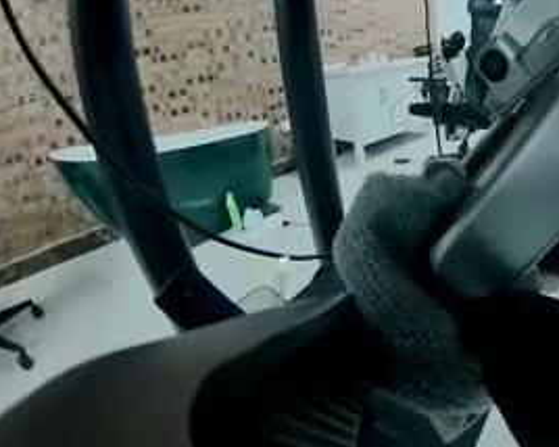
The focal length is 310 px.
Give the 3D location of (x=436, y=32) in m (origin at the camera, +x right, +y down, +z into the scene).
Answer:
(1.611, -2.134, 2.798)

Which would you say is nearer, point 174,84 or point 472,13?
point 472,13

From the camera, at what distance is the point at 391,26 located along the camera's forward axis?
2590mm

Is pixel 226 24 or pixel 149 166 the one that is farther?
pixel 226 24

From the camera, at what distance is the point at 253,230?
1.96 meters

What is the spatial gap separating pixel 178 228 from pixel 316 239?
20.1 cm

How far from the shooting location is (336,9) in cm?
232.4

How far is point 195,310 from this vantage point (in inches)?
9.31

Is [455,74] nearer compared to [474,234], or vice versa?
[474,234]

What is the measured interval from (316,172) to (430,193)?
329 mm

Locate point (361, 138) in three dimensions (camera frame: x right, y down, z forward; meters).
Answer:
(0.627, -0.668, 2.446)

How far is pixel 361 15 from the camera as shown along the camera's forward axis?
2.44 metres

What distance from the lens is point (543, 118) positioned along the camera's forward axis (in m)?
0.07

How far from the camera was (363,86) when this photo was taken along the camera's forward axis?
2.27m

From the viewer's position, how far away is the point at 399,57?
2761 millimetres

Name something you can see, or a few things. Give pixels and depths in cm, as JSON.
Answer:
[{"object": "green tub", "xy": [169, 174], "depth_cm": 176.6}, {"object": "small grey cloth", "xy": [399, 291], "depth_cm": 8.4}]

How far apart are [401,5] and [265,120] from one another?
6.064 feet
